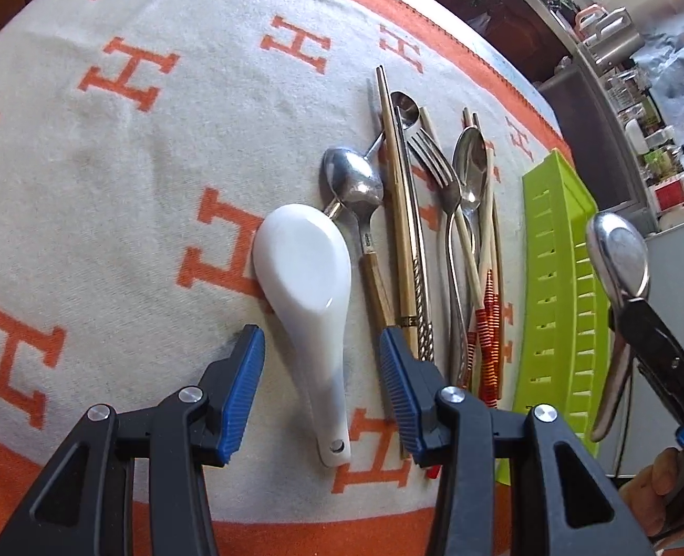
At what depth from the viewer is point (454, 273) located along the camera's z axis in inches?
7.17

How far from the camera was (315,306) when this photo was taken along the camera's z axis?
0.400 ft

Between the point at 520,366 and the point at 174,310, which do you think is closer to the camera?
the point at 174,310

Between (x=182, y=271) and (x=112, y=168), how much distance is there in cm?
5.7

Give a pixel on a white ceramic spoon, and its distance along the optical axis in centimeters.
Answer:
(302, 277), 12.5 centimeters

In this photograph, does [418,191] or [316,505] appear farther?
[418,191]

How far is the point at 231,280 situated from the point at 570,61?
1.273m

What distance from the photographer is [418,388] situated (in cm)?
8.6

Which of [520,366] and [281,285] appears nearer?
[281,285]

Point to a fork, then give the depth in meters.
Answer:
(437, 172), 0.198 meters

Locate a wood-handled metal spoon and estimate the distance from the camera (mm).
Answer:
(359, 198), 157 mm

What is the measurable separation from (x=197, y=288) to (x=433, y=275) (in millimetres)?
129

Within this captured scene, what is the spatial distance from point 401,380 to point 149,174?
0.417 ft

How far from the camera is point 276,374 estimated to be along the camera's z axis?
130 mm

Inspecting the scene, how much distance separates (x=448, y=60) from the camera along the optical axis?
0.266 m

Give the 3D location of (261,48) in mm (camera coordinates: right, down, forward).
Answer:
(-48, -139, 156)

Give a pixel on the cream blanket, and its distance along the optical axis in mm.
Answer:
(85, 188), 100 mm

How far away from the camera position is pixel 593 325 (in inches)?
9.93

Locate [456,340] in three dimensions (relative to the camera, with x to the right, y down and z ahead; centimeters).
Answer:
(6.7, 3.8, 17.9)

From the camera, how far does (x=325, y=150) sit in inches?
6.45

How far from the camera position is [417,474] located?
15.4cm
